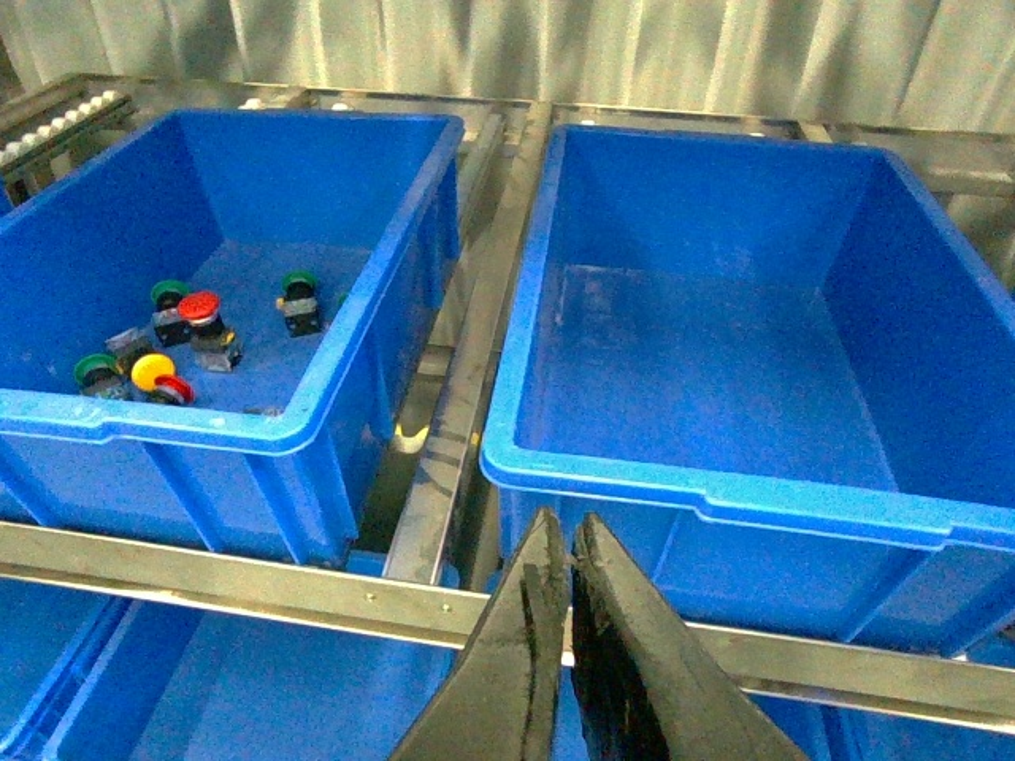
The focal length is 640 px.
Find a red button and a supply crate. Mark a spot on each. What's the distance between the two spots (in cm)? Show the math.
Red button: pixel (199, 306), depth ≈ 62.0 cm
Supply crate: pixel (240, 433), depth ≈ 35.1 cm
Difference in the image plane ≈ 18.7 cm
Depth difference = 62.0 - 35.1 = 26.9 cm
Total distance = sqrt(difference in the image plane^2 + depth difference^2) = sqrt(18.7^2 + 26.9^2) = 32.8 cm
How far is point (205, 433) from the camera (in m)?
0.35
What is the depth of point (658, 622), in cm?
7.4
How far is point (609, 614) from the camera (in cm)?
7.8
